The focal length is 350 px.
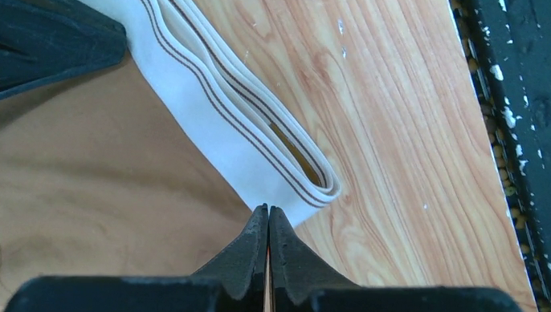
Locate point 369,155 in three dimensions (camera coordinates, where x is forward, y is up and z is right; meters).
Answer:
(0.177, 0.000, 0.048)

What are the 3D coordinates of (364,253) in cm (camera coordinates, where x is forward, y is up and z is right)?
(20.0, -5.7, 5.2)

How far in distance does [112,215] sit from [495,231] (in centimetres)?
21.9

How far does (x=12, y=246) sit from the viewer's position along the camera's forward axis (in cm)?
22.5

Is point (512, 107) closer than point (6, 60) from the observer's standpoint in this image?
No

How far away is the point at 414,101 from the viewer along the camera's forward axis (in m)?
0.16

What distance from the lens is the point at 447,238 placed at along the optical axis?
191 millimetres

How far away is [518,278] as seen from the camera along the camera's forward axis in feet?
0.65

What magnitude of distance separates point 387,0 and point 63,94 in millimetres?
164

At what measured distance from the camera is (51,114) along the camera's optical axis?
184 millimetres

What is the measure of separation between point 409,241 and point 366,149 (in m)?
0.06

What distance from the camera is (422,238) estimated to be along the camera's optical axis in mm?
193

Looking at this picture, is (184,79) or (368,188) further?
(368,188)

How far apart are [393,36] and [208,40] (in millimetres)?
82

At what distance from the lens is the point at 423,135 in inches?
6.69

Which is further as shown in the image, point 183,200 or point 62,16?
point 183,200

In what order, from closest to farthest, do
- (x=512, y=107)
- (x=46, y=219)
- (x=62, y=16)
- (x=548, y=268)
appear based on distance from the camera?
1. (x=62, y=16)
2. (x=512, y=107)
3. (x=548, y=268)
4. (x=46, y=219)

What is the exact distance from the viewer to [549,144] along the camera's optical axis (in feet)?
0.54

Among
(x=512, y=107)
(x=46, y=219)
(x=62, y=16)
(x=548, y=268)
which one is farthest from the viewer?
(x=46, y=219)

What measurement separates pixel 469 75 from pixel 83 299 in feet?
0.56

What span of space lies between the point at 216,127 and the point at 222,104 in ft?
0.04

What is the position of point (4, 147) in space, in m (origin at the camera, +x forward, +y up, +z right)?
(0.196, 0.005, -0.156)

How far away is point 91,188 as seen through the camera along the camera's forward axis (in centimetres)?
20.1
